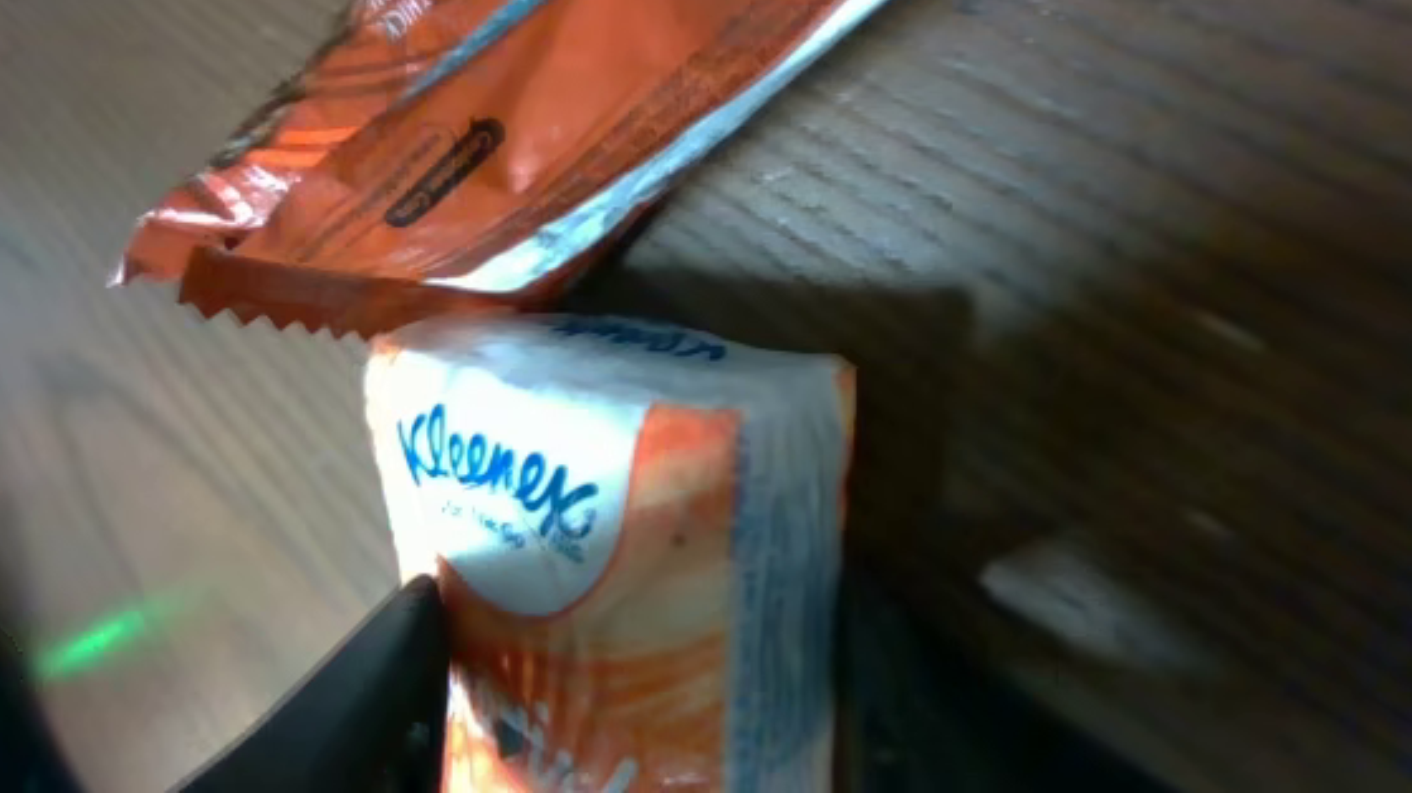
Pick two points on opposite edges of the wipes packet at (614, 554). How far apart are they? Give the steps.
True size ≈ 4.9 cm
Opposite edges: (400, 554), (837, 554)
Apparent size = 837 - 400 = 437 px
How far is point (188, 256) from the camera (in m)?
0.081
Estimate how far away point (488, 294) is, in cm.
9.8
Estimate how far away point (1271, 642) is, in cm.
7.2
